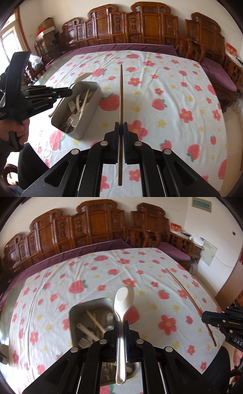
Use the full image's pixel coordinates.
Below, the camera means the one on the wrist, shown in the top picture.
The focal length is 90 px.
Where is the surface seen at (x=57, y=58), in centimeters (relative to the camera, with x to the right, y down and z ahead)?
(-111.8, -78.0, 124.7)

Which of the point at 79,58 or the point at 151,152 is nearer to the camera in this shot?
the point at 151,152

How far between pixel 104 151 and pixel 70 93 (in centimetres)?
17.2

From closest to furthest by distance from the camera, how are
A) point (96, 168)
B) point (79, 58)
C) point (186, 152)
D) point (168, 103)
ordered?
point (96, 168), point (186, 152), point (168, 103), point (79, 58)

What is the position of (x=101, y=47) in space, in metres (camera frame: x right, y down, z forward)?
(-0.265, -0.748, 1.096)

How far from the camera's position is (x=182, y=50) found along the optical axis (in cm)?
63.6

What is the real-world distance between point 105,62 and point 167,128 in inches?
19.44

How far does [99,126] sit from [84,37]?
1598 mm

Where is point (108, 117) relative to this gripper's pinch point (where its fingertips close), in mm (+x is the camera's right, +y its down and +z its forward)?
(-40, 12, 163)

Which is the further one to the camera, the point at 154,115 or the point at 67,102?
the point at 67,102

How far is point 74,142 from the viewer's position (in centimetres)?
24.8

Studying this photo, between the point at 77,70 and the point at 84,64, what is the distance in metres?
0.076

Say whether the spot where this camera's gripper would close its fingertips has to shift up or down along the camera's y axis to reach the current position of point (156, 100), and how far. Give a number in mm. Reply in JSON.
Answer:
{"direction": "up", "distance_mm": 44}

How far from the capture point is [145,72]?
41.6 cm

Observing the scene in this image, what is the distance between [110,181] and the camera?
170 mm

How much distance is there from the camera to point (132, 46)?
95.2cm

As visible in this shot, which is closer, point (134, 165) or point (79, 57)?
point (134, 165)

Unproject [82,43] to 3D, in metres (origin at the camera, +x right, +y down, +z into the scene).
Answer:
(-0.661, -1.012, 1.295)

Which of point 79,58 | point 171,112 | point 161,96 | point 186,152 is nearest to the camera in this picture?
point 186,152

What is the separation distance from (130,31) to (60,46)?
1451mm

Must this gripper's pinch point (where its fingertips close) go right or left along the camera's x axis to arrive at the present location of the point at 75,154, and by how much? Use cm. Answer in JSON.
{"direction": "left", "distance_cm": 3.7}

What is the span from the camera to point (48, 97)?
129mm

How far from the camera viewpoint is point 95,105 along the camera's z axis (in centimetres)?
30.6

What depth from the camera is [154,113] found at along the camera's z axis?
0.279 m

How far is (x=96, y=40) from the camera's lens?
3.907 ft

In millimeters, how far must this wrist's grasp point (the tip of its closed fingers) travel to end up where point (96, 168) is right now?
81
